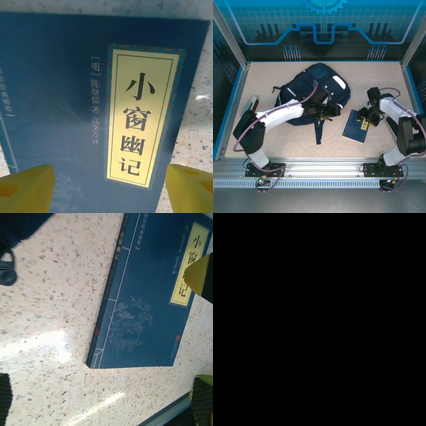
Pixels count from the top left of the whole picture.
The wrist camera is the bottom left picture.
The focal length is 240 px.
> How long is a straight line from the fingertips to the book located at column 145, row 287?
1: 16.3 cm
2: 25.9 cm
1
